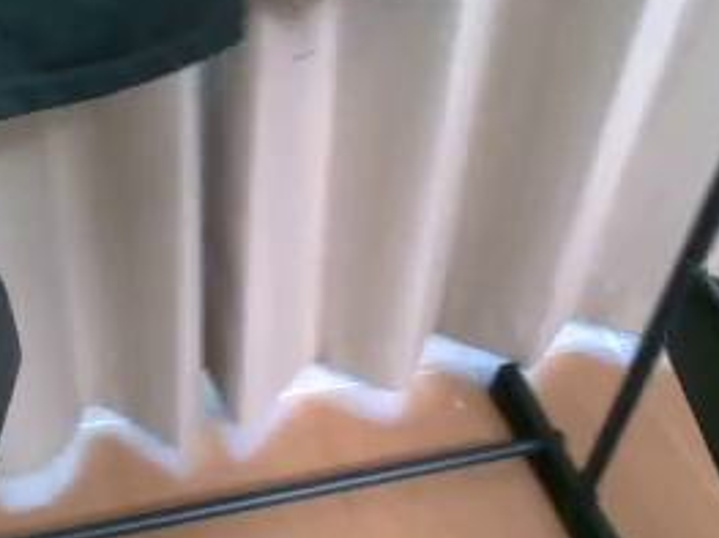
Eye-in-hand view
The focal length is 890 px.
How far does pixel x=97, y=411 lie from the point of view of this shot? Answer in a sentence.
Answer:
The camera is separated from pixel x=97, y=411 by 40 inches.
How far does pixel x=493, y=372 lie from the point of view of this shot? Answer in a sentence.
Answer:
The camera is separated from pixel x=493, y=372 by 46 inches.
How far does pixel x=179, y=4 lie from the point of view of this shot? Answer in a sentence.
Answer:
The camera is separated from pixel x=179, y=4 by 17 inches.
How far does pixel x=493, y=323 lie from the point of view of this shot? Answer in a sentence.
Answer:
The camera is separated from pixel x=493, y=323 by 44 inches.
